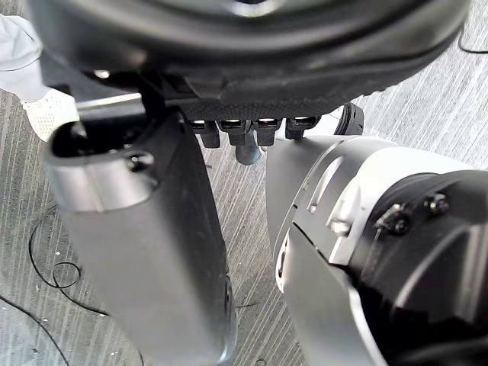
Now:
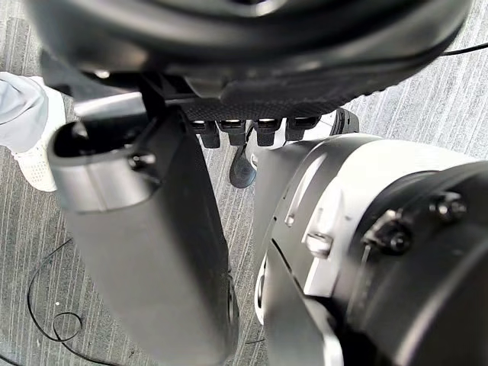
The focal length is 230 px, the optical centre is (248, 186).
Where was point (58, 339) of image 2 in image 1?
[56, 286]
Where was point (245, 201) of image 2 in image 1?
[247, 177]
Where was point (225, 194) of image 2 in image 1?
[227, 168]
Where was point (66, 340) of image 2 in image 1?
[64, 287]
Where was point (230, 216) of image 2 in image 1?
[230, 190]
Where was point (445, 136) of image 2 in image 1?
[450, 136]
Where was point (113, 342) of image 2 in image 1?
hidden
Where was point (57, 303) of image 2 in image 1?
[57, 253]
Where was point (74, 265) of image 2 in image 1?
hidden
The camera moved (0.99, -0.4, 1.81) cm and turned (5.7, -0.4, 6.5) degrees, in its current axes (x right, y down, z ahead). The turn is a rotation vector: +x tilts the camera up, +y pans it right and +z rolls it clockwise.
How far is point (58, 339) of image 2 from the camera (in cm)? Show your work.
Match in image 1: (56, 286)
Lens distortion: small
Corrected for the turn = (56, 286) rotated by (-5.7, 0.4, -6.5) degrees = (63, 336)
Parallax in x = 63 - 58 = 5 px, too small to triangulate
Depth: about 75.3 cm
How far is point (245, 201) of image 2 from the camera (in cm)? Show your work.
Match in image 1: (247, 177)
Lens distortion: small
Corrected for the turn = (247, 177) rotated by (-5.7, 0.4, -6.5) degrees = (249, 200)
Parallax in x = 249 - 245 = 4 px, too small to triangulate
Depth: about 64.5 cm
